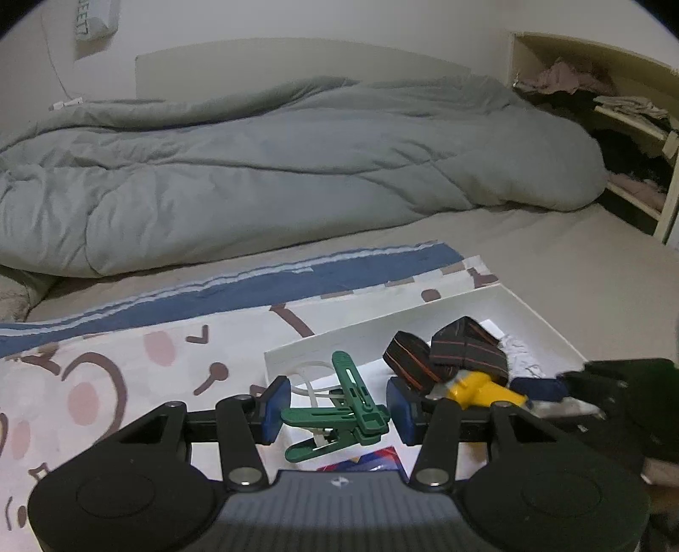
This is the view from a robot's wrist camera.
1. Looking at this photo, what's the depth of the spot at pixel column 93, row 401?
22.3 cm
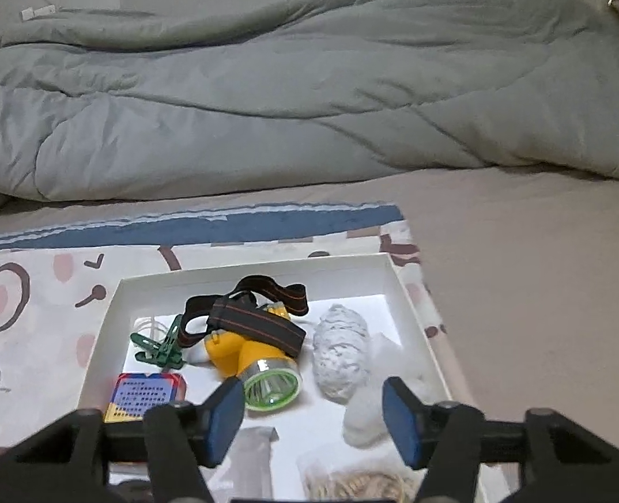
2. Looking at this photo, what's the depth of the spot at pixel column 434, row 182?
63.6 cm
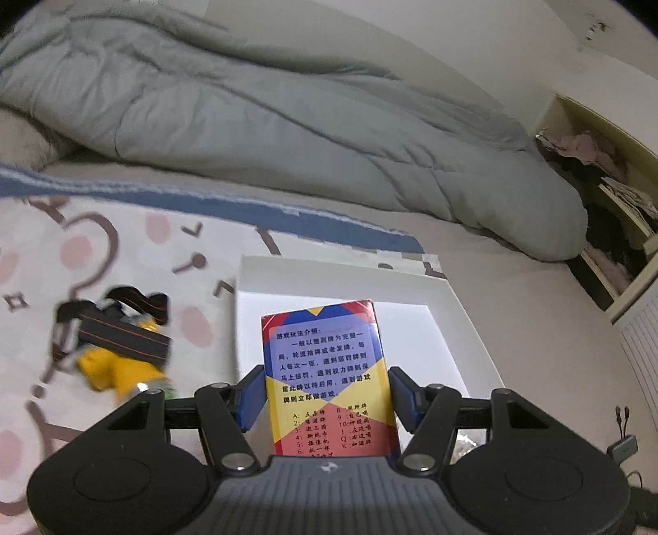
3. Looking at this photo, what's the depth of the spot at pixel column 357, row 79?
68.2 cm
